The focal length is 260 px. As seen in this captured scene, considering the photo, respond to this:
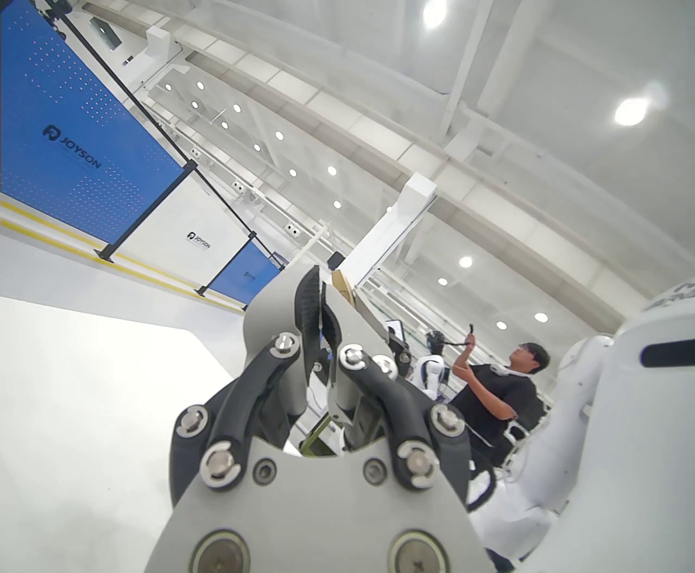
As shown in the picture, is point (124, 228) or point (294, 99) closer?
point (124, 228)

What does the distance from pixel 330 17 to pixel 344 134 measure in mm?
2111

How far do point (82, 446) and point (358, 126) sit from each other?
6.830 metres

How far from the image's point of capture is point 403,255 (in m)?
6.932

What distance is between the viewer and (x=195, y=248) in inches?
116.47

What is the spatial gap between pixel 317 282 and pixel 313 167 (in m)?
7.399

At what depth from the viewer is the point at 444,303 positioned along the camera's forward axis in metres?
6.777

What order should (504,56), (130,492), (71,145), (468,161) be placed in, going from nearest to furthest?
(130,492), (71,145), (504,56), (468,161)

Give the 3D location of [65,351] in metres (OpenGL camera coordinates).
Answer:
(-0.386, -0.091, -0.356)

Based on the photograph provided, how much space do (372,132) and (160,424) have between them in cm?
670.4

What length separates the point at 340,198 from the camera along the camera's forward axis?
7.138 m

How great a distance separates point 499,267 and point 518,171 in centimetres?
190.3

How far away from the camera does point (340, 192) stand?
7.048 meters

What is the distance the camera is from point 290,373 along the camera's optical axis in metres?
0.104

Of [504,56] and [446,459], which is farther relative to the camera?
[504,56]

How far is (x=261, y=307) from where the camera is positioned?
0.410 feet

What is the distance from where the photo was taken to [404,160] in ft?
18.317

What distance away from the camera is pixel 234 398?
0.085 m

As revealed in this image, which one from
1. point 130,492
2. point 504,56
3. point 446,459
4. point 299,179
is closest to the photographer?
point 446,459

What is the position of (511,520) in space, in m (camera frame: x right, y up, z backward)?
(0.323, -0.406, -0.420)

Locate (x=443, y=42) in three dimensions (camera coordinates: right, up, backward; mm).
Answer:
(1755, 3785, -3712)

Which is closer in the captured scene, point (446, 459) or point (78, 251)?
point (446, 459)

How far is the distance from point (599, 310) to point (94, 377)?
23.183ft
